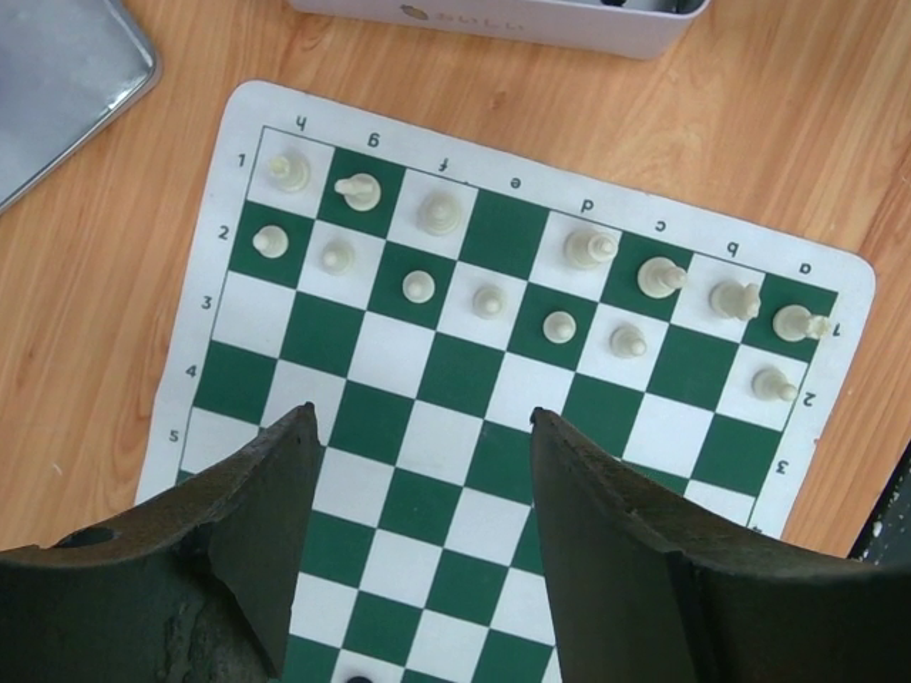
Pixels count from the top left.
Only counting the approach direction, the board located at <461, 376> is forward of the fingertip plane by 107 mm.
